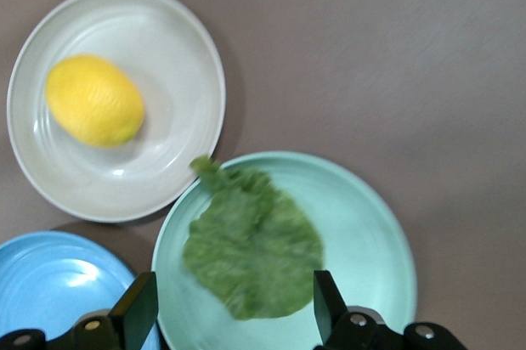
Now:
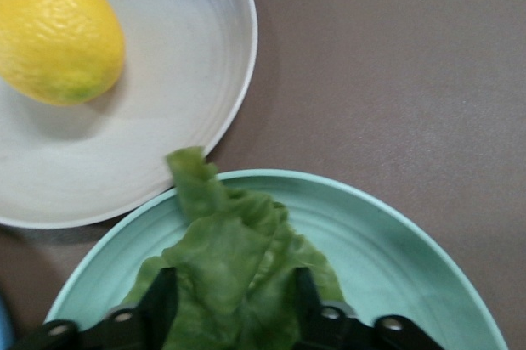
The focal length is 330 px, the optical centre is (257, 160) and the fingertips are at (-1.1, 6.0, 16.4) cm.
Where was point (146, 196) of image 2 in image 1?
[184, 186]
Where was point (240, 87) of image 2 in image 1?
[220, 102]
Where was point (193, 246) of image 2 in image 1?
[216, 208]
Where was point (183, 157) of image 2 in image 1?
[198, 162]
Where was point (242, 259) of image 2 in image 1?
[246, 209]
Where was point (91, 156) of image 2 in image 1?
[141, 169]
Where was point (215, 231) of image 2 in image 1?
[227, 198]
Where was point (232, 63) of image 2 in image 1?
[210, 86]
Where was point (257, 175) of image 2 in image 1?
[244, 160]
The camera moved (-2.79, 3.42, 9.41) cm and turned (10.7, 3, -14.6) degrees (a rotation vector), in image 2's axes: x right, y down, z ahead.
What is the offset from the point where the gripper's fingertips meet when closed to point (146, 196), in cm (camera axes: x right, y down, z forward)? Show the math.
In image 1: (184, 186)
Lens distortion: small
Without the rotation = (184, 186) rotated by (-10.7, -3, 14.6) degrees = (151, 227)
Disparity in y = 227 - 196 = 31 px
Pixels from centre = 227 - 160 = 67 px
Depth = (focal length · move down - pixels from centre · move ahead) / disparity = (330 · 3.42 - 67 · 9.41) / 31 = (1128.6 - 630.47) / 31 = 498.13 / 31 = 16.1 cm
Right of the camera = (x - centre x) · depth / focal length = (146 - 257) · 16.1 / 330 = -5.4 cm
Down from the camera = (y - centre y) · depth / focal length = (196 - 160) · 16.1 / 330 = 1.8 cm
From the fingertips = (right, down, depth) - fingertips = (-5.4, 1.8, 16.1) - (-1.1, 6.0, 16.4) = (-4.3, -4.2, -0.3) cm
Would the fingertips close on that exact spot? no
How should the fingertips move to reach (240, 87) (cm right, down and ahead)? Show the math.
In image 1: (220, 102)
Lens distortion: small
Without the rotation = (220, 102) rotated by (-10.7, -3, 14.6) degrees = (211, 154)
Disparity in y = 154 - 87 = 67 px
Pixels from centre = 154 - 160 = -6 px
Depth = (focal length · move down - pixels from centre · move ahead) / disparity = (330 · 3.42 - (-6) · 9.41) / 67 = (1128.6 - (-56.46)) / 67 = 1185.06 / 67 = 17.7 cm
Right of the camera = (x - centre x) · depth / focal length = (240 - 257) · 17.7 / 330 = -0.9 cm
Down from the camera = (y - centre y) · depth / focal length = (87 - 160) · 17.7 / 330 = -3.9 cm
From the fingertips = (right, down, depth) - fingertips = (-0.9, -3.9, 17.7) - (-1.1, 6.0, 16.4) = (0.2, -9.9, 1.3) cm
Would the fingertips close on that exact spot? no
